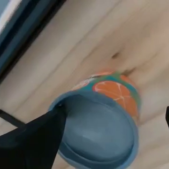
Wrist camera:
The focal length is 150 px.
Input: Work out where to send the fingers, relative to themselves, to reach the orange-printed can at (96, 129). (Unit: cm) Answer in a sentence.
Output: The move is 1.6 cm to the left, 1.4 cm down and 0.2 cm back.
